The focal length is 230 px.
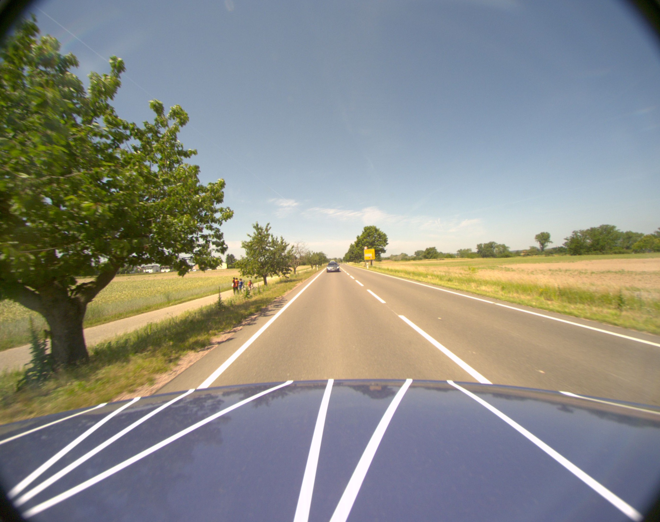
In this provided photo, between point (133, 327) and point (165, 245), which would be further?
point (133, 327)

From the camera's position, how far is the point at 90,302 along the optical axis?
538 centimetres

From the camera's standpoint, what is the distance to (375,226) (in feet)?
187

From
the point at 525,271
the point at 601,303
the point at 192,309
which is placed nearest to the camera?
the point at 601,303

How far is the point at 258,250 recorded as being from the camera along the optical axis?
18.9 meters

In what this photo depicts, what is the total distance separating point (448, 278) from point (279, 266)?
43.8ft

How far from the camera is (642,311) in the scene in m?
6.15

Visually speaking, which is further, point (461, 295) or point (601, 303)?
point (461, 295)

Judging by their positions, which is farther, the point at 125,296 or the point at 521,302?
the point at 125,296

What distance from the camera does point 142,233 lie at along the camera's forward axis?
5.95 meters

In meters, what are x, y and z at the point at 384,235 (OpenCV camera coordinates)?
(12.64, -6.69, 55.37)

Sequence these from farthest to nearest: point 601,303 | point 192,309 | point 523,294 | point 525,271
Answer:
1. point 525,271
2. point 192,309
3. point 523,294
4. point 601,303

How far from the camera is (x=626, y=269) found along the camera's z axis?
25469mm

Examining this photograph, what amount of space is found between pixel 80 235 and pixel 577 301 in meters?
12.8

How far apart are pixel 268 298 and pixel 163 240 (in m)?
6.81

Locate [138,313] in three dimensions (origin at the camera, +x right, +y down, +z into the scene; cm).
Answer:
(-1145, 297, 1378)

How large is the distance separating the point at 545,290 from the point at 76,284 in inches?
514

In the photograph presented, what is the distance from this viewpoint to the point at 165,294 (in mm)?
17282

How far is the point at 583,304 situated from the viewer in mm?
7405

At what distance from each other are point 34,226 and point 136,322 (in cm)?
1114

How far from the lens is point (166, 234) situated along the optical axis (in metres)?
5.58

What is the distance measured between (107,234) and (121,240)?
0.29 meters

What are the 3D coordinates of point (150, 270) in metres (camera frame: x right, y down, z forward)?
(-4.31, 0.16, 5.53)
